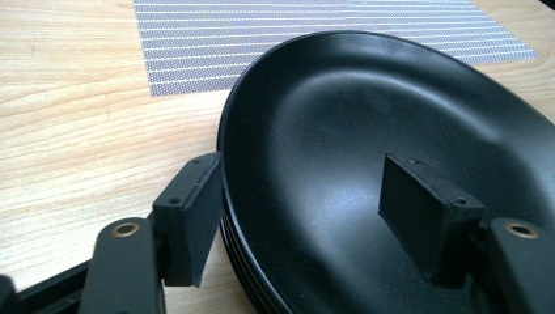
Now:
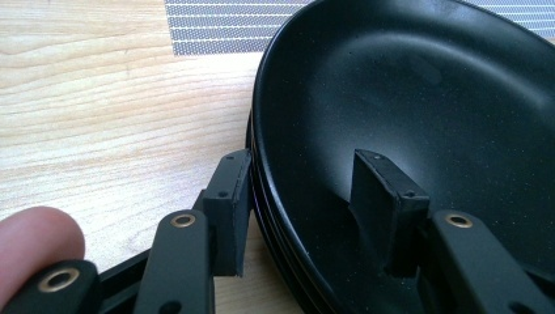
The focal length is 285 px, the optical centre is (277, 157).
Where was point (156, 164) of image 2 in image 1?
[135, 199]
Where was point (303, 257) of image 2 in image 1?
[260, 277]
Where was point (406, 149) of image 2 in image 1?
[364, 173]
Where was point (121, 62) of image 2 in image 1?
[101, 105]
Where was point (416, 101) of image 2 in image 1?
[372, 128]
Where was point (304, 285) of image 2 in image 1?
[264, 303]
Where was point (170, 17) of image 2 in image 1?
[148, 61]
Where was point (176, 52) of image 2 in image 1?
[152, 94]
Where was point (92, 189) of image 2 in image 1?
[74, 226]
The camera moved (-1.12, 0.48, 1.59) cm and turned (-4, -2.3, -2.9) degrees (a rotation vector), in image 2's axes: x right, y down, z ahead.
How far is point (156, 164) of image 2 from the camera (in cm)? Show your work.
Same point in image 1: (135, 199)
Lens distortion: small
With the camera's turn undone = (135, 199) rotated by (4, 2.3, 2.9) degrees = (149, 172)
Disparity in y = 172 - 164 = 8 px, too small to triangulate
Depth by eye ≈ 13.7 cm
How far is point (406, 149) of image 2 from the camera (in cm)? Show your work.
Same point in image 1: (364, 173)
Lens distortion: small
With the camera's turn undone = (364, 173) rotated by (4, 2.3, 2.9) degrees = (376, 158)
Disparity in x = 376 - 406 = -30 px
Pixels from centre = 376 - 277 = 99 px
Depth = (focal length * move right - pixels from centre * move ahead) / disparity = (285 * (-1.12) - 99 * 1.59) / (-30) = (-319.2 - 157.41) / (-30) = -476.61 / (-30) = 15.9 cm
